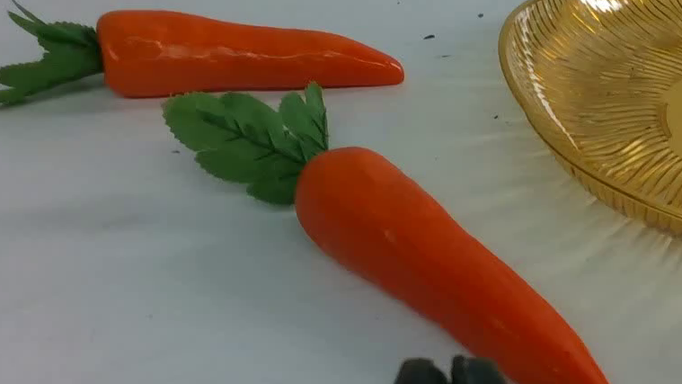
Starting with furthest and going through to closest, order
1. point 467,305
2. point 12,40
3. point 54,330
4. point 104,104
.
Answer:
point 12,40, point 104,104, point 54,330, point 467,305

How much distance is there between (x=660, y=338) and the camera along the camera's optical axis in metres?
0.268

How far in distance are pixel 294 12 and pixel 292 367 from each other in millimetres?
243

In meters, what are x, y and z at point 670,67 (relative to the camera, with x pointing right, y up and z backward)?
(0.155, 0.059, -0.371)

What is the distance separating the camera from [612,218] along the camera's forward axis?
0.312 metres

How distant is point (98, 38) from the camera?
39.1 cm

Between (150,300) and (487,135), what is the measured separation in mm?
161

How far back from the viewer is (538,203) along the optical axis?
0.323 metres

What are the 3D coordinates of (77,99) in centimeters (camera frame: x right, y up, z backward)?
(-12.4, 4.4, -40.4)

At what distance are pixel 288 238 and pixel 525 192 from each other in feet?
0.323

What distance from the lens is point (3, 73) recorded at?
39.7 centimetres

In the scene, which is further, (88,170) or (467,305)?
(88,170)

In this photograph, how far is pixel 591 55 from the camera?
37.4 centimetres

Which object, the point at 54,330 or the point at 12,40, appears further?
the point at 12,40

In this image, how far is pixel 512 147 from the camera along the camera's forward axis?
0.353 meters

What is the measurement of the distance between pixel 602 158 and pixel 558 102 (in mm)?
37

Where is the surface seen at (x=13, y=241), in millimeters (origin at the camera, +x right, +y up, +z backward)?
(-125, -19, -329)

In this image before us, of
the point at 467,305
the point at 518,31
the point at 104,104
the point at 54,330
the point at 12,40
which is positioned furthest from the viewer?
the point at 12,40

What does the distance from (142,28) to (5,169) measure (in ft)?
0.280

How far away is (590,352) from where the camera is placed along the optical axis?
265 mm

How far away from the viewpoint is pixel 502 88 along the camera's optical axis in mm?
388

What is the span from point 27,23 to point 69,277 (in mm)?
149
